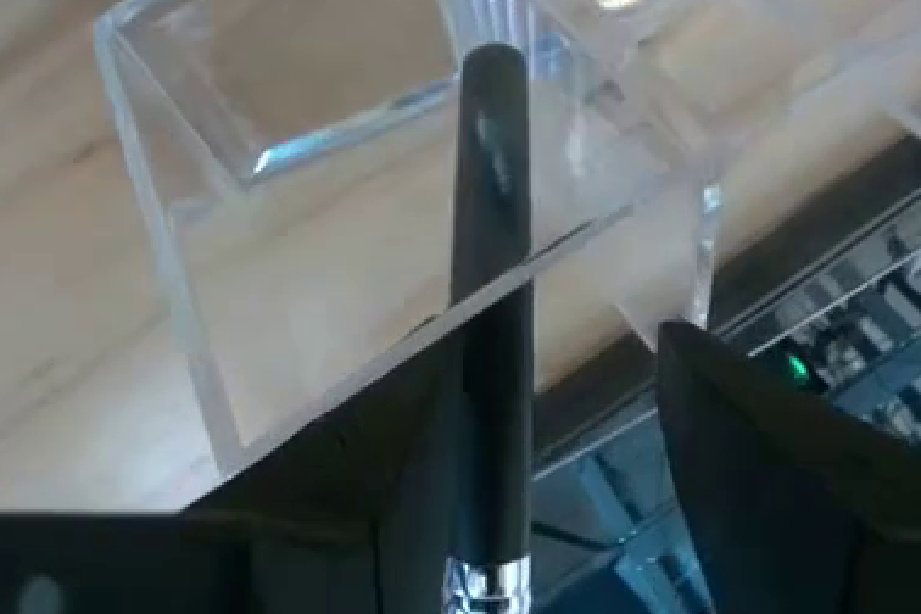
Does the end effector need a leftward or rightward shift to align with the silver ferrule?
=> Left, that's it.
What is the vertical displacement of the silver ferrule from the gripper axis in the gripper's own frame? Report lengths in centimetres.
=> Estimate: 2.2 centimetres down.
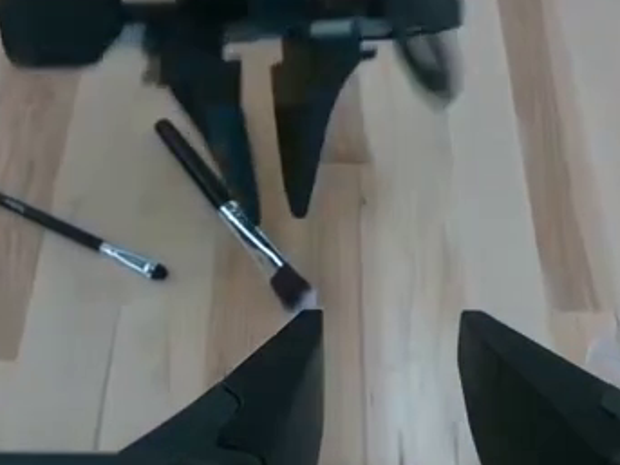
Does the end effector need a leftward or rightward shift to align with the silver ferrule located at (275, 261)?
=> Left, that's it.
